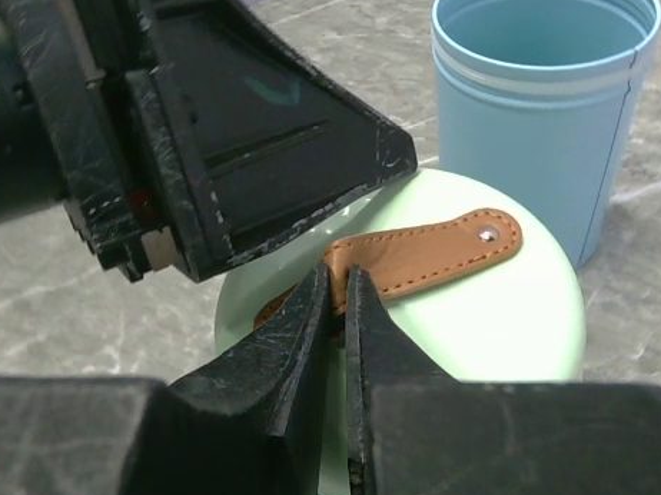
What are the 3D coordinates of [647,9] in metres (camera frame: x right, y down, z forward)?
(0.152, -0.114, 0.254)

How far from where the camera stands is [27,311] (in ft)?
1.315

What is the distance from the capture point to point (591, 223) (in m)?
0.315

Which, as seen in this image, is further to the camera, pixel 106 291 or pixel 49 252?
pixel 49 252

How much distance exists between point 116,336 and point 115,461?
36.7 centimetres

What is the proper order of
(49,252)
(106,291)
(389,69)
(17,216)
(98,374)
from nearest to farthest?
(17,216)
(98,374)
(106,291)
(49,252)
(389,69)

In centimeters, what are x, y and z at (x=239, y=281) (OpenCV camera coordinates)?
(-2.7, 1.0, 16.8)

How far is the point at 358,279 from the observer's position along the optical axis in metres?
0.135

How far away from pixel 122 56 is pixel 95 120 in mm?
18

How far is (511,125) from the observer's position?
0.834ft

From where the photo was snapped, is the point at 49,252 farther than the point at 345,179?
Yes

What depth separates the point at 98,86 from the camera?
0.408 feet

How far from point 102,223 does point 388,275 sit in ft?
0.241

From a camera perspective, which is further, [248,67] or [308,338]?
[248,67]

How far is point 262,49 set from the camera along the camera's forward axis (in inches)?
5.65

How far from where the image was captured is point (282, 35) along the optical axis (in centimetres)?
57.7

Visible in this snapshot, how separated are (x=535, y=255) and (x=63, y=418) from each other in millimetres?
153

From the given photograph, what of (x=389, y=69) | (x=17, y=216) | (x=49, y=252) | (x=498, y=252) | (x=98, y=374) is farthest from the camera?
(x=389, y=69)

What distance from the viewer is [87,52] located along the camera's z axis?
0.127 m

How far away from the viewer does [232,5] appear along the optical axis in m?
0.130

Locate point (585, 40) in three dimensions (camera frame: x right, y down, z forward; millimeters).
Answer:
(145, -117, 304)

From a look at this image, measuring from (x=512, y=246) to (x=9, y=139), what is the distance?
13.3cm

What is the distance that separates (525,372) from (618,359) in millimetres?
191
